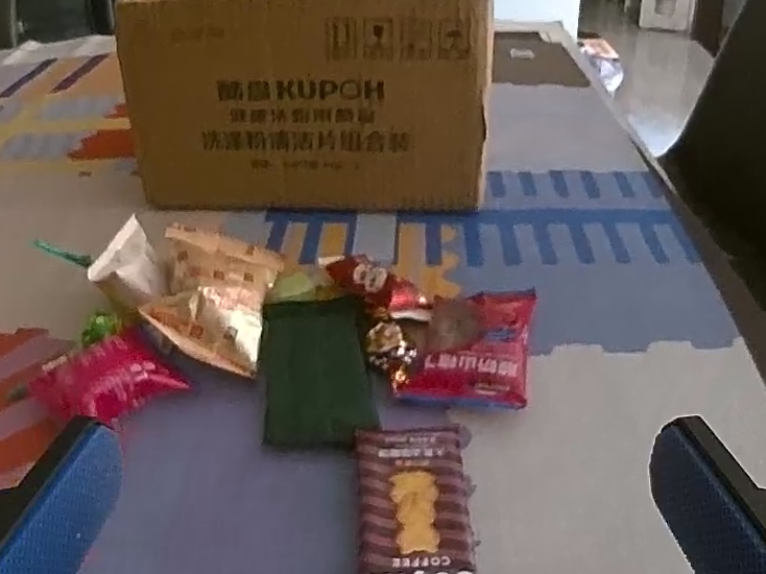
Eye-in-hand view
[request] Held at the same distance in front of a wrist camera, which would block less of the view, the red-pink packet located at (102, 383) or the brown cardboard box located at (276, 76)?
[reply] the red-pink packet
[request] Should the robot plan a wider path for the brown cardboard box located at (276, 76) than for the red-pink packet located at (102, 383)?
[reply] yes
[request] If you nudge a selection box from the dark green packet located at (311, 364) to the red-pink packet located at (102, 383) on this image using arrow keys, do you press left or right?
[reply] left
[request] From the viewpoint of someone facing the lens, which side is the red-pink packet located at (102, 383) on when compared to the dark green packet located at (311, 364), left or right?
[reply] right
